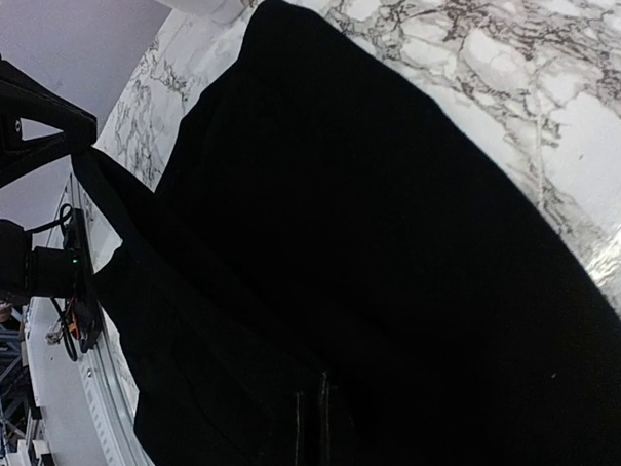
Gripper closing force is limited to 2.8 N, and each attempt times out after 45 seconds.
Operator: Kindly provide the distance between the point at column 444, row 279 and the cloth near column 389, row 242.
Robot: 28 millimeters
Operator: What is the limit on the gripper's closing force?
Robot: The closing force is limited to 2.8 N.
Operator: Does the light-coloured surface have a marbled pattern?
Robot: Yes, it does.
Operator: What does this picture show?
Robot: A dark gripper at the left appears to hold up part of a black cloth spread over a white and grey marbled surface, with cables and equipment in the background.
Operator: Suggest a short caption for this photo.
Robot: Black fabric gripped over a marbled tabletop
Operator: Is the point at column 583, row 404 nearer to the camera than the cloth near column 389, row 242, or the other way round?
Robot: the point at column 583, row 404
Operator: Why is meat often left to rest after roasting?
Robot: Resting helps the meat hold on to its juices when it is carved.
